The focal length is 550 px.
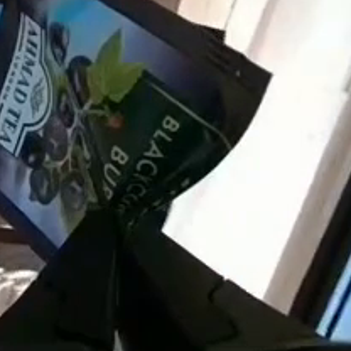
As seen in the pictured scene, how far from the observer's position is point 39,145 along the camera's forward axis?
0.381 feet

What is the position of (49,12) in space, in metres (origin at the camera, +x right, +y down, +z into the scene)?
(-0.027, -0.035, 0.112)

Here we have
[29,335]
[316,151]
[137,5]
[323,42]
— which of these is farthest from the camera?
[316,151]

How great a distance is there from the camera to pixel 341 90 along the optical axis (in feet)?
0.953

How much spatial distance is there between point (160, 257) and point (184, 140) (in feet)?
0.080

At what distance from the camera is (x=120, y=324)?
0.299 ft

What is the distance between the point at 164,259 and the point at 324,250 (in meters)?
0.248

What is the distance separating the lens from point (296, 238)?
1.014ft

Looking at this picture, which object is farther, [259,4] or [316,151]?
[316,151]

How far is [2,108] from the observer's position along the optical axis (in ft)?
0.398

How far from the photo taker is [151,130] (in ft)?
0.335

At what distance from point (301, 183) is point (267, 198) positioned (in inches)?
0.84

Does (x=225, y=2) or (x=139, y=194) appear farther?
(x=225, y=2)

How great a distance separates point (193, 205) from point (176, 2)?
119 mm

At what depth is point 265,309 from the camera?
0.233ft

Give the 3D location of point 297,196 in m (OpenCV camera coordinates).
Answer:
(0.060, 0.010, 0.300)

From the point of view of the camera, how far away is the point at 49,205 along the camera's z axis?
115 millimetres
